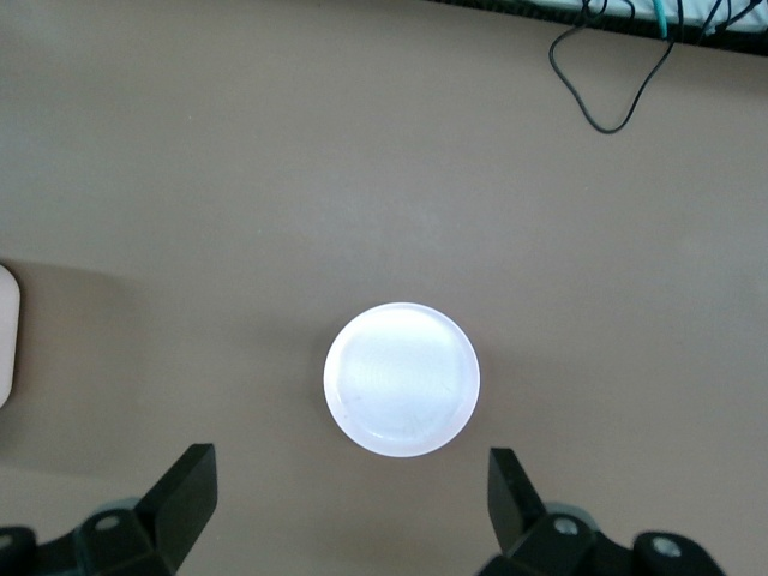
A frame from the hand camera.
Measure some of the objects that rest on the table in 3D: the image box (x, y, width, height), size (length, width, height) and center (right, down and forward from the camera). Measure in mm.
1. white plastic object: [324, 302, 156, 155], [181, 180, 16], [21, 110, 559] mm

